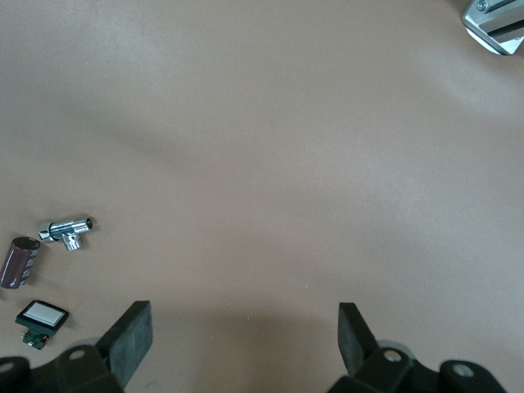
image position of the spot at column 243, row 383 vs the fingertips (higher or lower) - Lower
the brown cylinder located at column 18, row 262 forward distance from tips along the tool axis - 226mm
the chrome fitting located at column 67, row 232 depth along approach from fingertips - 229mm
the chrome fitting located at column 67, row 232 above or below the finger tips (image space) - Above
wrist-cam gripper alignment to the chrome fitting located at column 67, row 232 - 236mm left / 1mm up
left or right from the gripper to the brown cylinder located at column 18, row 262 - Left
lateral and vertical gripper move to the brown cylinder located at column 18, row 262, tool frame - 298mm left / 36mm down
